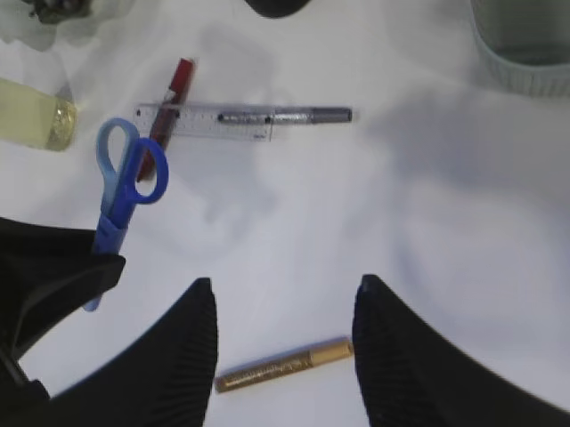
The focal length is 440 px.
[request] Relative to the gripper, how far over to the left or right is the ruler near <199, 119>?
[reply] 74 millimeters to the left, approximately.
